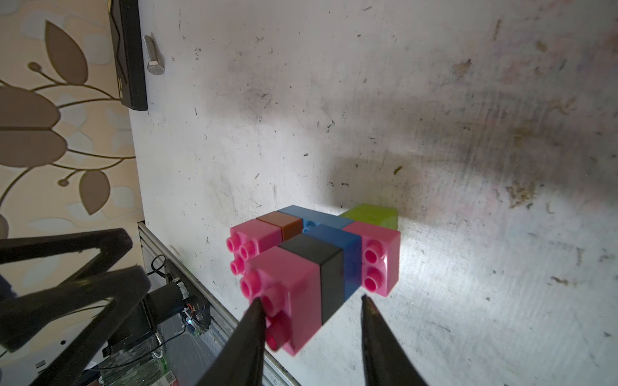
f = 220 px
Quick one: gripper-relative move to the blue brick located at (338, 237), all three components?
1.3 centimetres to the right, 0.8 centimetres up and 3.7 centimetres forward, relative to the hand.
